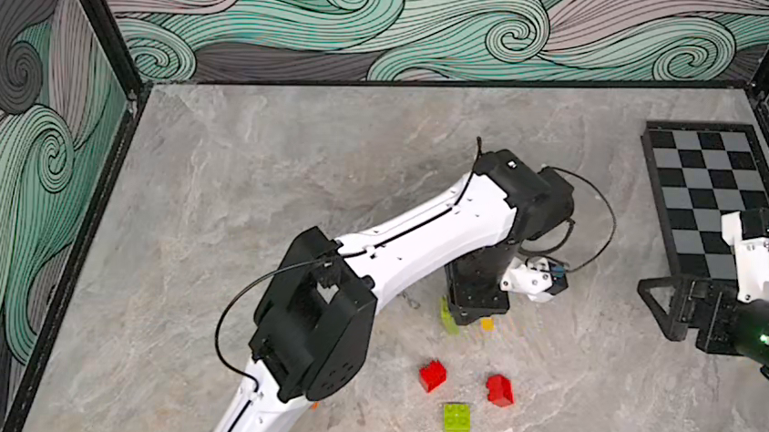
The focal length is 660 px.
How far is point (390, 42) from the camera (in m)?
1.197
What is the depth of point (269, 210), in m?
1.060
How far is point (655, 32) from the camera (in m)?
1.193
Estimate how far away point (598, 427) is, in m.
0.846
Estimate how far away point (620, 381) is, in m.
0.881
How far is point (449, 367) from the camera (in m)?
0.896
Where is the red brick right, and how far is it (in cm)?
(500, 391), 84.2 cm
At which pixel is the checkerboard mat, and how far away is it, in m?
(702, 173), 1.060 m
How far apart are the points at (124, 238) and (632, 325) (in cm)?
77.2
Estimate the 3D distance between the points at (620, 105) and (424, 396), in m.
0.640
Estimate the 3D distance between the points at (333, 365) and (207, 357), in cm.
43.4
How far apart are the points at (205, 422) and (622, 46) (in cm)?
92.0
